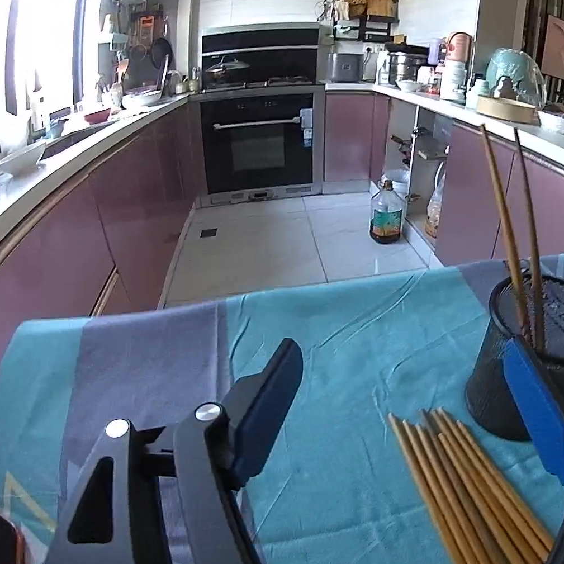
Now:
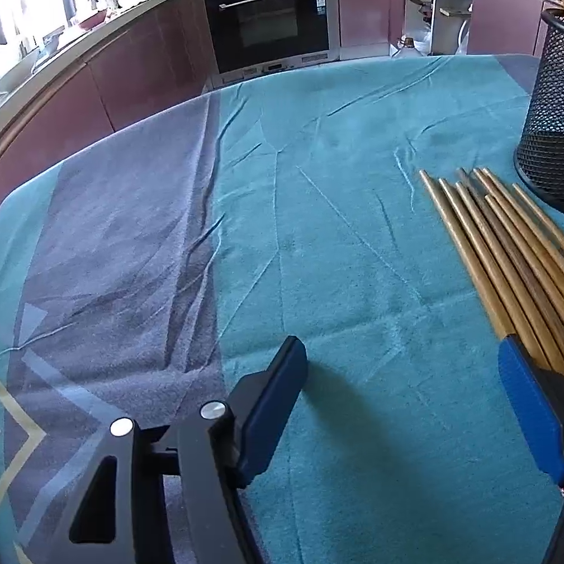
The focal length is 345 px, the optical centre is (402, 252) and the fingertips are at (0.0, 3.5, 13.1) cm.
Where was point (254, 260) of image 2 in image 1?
[275, 478]
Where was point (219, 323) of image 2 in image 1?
[256, 521]
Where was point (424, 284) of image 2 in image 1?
[394, 502]
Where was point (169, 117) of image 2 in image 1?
[184, 319]
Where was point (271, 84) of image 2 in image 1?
[271, 303]
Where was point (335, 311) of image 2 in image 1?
[335, 518]
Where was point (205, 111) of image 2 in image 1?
[214, 324]
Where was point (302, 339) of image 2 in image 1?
[314, 535]
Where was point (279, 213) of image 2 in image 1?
[289, 442]
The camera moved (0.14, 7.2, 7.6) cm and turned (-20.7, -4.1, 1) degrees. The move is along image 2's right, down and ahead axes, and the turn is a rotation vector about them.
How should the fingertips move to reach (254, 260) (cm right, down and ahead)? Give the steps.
Match in image 1: (275, 478)
Lens distortion: too large to triangulate
Depth by eye ≈ 14.7 cm
Right of the camera ≈ -6.8 cm
Down from the camera ≈ 0.4 cm
Offset = (right, down, depth) − fingertips = (-6.8, 0.4, 14.7) − (0.0, 3.5, 13.1) = (-6.8, -3.1, 1.6) cm
Between the fingers? no
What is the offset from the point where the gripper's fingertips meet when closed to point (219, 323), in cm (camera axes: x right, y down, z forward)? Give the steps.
Match in image 1: (256, 521)
Lens distortion: too large to triangulate
Depth by eye ≈ 12.6 cm
Right of the camera ≈ -7.6 cm
Down from the camera ≈ 2.9 cm
Offset = (right, down, depth) − fingertips = (-7.6, 2.9, 12.6) − (0.0, 3.5, 13.1) = (-7.6, -0.6, -0.5) cm
Between the fingers? no
